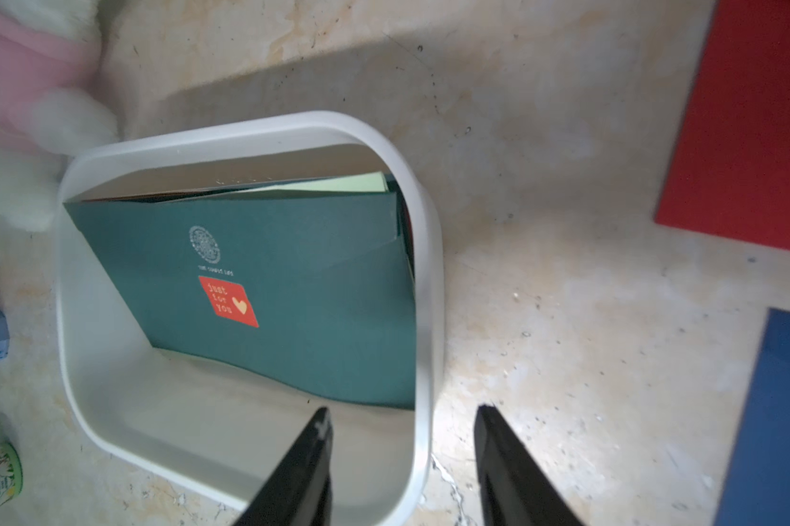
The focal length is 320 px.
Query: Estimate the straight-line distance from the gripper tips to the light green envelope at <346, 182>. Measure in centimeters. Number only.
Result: 7.9
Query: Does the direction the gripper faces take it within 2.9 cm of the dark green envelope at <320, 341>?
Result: nope
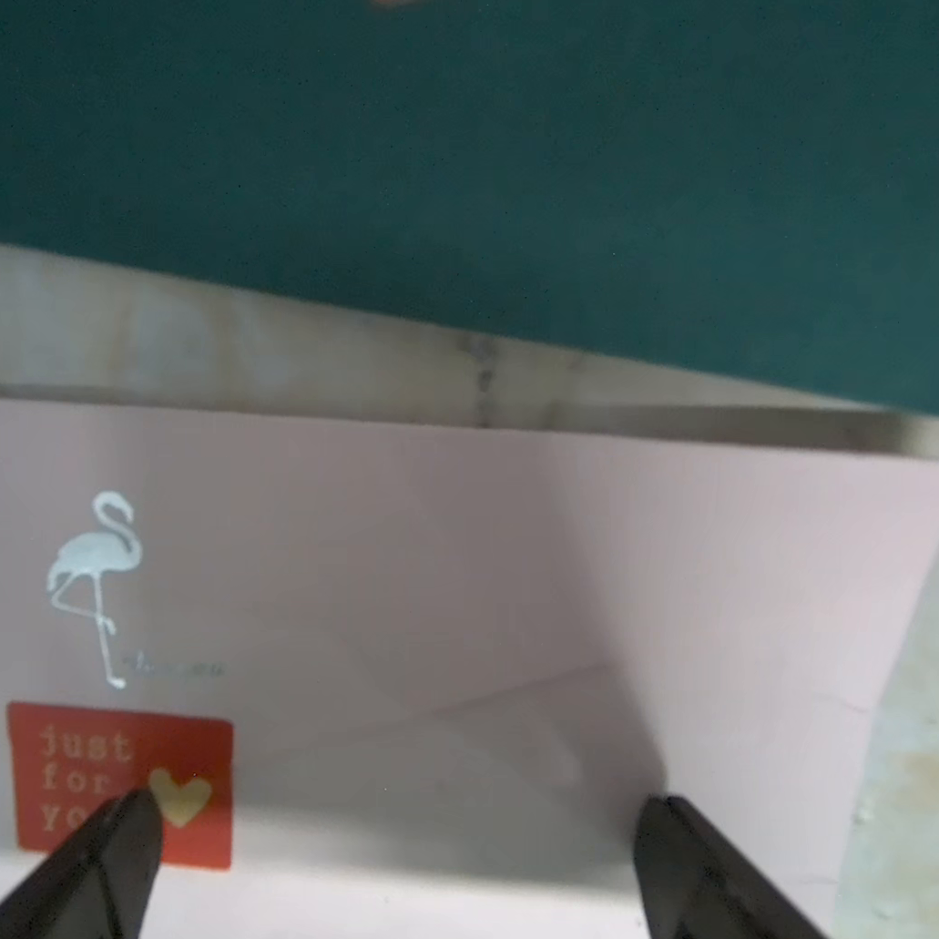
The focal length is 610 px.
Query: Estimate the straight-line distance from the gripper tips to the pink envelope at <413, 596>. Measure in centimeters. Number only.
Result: 3.6
